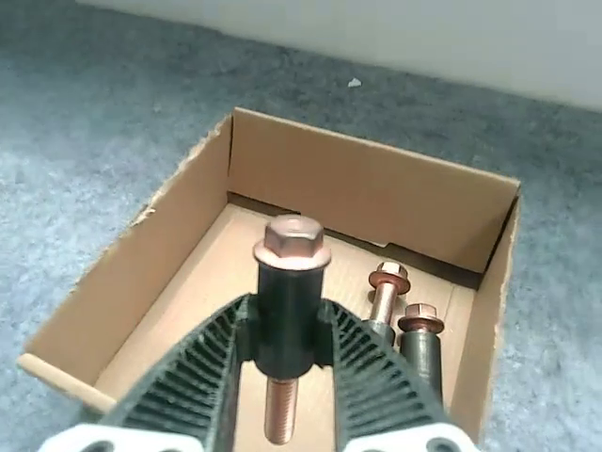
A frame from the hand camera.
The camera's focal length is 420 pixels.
Prompt: Based on this photo, what's the distance between point (383, 63) and point (520, 149) (mm)?
Response: 133 mm.

Prompt: Please compare point (520, 149) and point (544, 217) and say which is nearer to the camera.
Response: Point (544, 217).

Prompt: Point (25, 254) — depth (mm)?
Response: 237 mm.

Prompt: So how far away from us is point (383, 63) in this picture (mm)?
Response: 351 mm.

Prompt: Could you estimate how much farther point (207, 113) is from the camera than point (164, 214) (mm)?
Response: 114 mm.

Prompt: Quick sanity check: point (384, 355) more than 140 mm out from the camera? Return a boolean.
Response: False

Prompt: Find the distance between point (207, 113) and point (25, 254). (Unit: mm)
Response: 151 mm.

Prompt: How far is point (384, 355) away from point (164, 214) (mm)?
Response: 140 mm.

